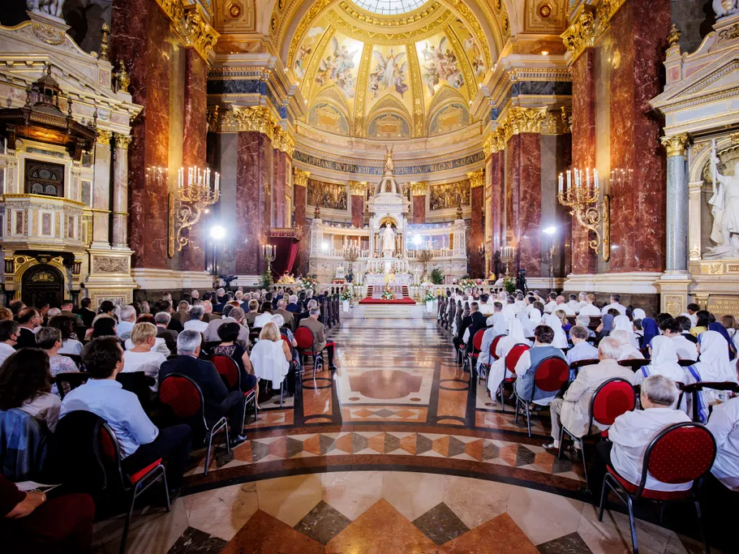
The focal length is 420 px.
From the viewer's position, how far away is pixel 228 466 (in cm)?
409

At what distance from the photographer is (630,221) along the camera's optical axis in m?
10.4

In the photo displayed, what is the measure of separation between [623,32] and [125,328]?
43.6 ft

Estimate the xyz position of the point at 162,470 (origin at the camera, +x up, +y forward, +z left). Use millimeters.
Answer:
(-1442, 3174, 1542)

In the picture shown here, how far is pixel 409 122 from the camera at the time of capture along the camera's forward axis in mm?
29162

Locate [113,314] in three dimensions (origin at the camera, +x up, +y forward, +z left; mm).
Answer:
(-568, 6487, 3892)

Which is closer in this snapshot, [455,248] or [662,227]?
[662,227]

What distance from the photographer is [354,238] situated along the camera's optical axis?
91.3 feet

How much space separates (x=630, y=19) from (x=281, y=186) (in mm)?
15245

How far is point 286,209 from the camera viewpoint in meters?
22.2

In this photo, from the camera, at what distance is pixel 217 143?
1723 centimetres

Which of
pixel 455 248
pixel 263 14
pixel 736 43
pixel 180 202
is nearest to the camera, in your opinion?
pixel 736 43

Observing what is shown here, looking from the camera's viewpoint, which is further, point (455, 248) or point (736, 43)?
point (455, 248)

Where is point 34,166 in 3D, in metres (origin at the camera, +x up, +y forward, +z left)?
(2.28, 8.87, 6.92)

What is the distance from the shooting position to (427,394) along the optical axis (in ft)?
21.3

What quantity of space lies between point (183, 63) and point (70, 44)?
4.41 m

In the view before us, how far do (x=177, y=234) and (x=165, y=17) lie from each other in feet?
20.3

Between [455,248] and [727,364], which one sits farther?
[455,248]

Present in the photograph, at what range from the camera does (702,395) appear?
430cm

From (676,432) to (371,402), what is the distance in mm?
4219

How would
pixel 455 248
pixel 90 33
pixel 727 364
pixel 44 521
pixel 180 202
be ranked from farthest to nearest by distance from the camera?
pixel 455 248 → pixel 180 202 → pixel 90 33 → pixel 727 364 → pixel 44 521

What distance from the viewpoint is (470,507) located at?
3.36 m

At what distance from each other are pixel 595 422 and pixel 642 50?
10.5 meters
